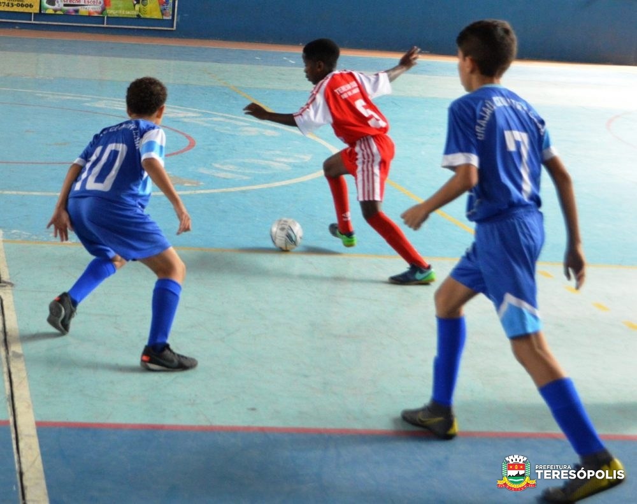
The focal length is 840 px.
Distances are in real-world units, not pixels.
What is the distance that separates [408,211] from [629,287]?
3227 millimetres

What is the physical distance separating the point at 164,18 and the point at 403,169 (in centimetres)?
1548

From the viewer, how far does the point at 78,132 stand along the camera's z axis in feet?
31.4

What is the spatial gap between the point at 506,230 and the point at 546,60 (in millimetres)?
24220

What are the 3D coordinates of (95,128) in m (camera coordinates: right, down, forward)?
(-2.63, -1.46, 9.91)

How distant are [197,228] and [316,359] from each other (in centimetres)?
253

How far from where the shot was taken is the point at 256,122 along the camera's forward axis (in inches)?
446

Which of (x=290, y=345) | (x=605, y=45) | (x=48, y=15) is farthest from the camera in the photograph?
(x=605, y=45)

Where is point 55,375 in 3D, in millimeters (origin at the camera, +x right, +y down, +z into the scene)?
(-1201, 565, 3838)

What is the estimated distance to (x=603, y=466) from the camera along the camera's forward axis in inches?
118

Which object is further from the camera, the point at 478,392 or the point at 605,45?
the point at 605,45

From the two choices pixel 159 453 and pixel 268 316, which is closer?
pixel 159 453

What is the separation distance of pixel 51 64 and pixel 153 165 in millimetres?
12514

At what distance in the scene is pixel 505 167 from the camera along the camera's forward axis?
315cm

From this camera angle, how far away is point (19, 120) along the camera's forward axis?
9914 millimetres

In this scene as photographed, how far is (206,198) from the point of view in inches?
287

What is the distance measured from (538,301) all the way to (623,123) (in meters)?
9.69

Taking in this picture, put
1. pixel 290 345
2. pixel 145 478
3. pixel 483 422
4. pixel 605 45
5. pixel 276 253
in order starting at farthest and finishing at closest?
pixel 605 45, pixel 276 253, pixel 290 345, pixel 483 422, pixel 145 478

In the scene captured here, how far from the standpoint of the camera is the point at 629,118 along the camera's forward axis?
1454cm

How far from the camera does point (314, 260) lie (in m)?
5.91

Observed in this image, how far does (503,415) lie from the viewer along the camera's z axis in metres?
3.78

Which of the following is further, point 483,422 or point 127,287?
point 127,287

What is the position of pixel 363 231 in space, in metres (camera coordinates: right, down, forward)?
(0.37, -0.17, 6.83)
